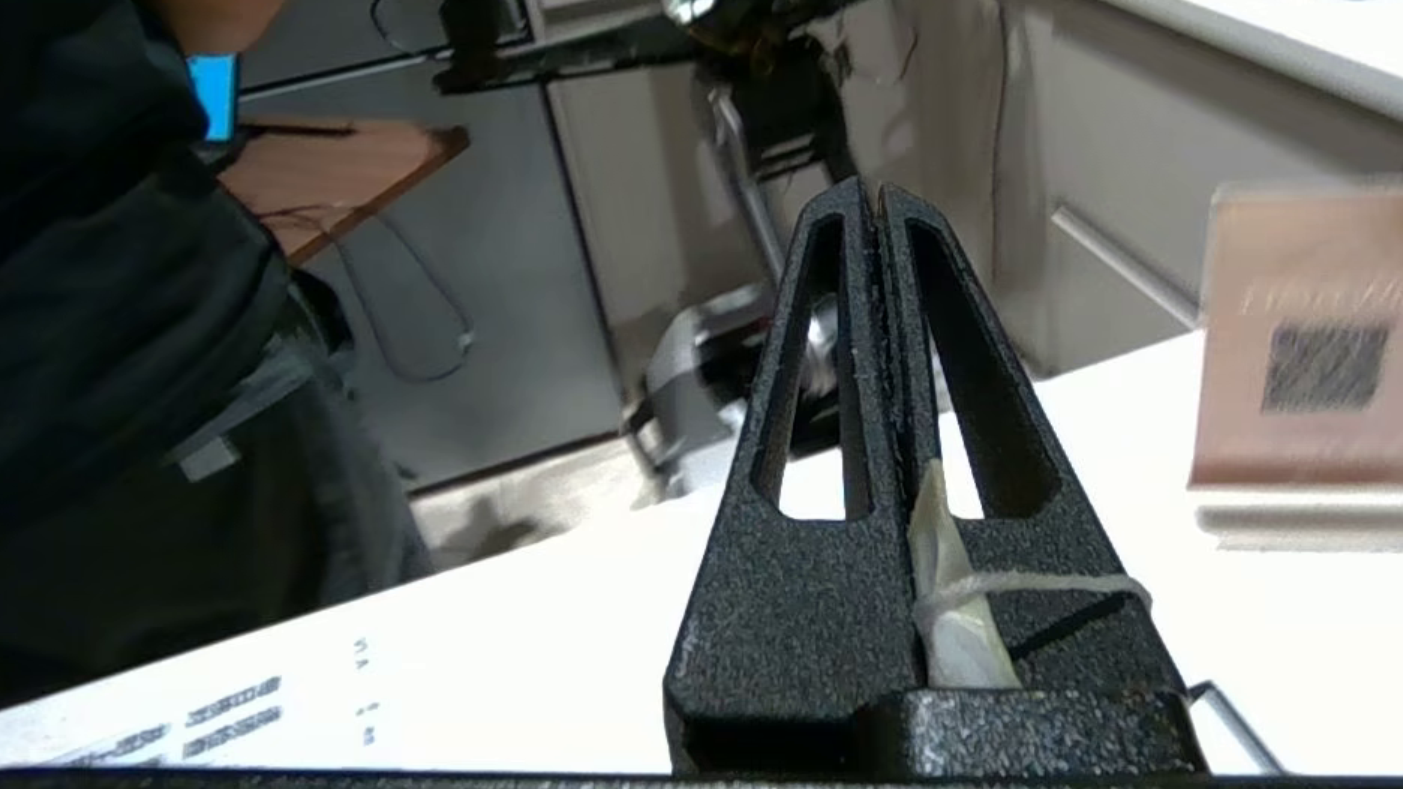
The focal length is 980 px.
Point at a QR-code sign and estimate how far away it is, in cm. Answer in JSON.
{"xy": [1328, 357], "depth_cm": 38.9}
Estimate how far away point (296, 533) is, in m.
0.577
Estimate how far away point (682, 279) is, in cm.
174.6
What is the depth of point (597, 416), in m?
1.787
